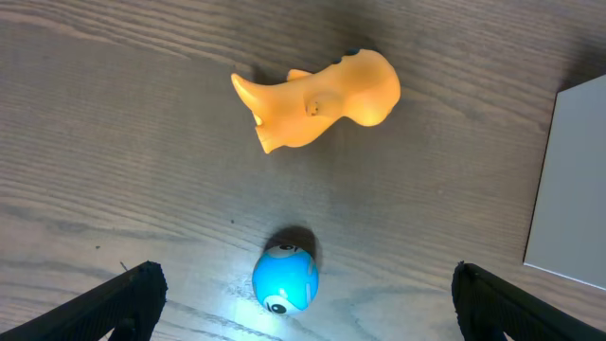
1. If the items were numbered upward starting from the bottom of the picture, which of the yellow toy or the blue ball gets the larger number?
The yellow toy.
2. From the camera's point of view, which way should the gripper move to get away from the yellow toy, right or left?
Left.
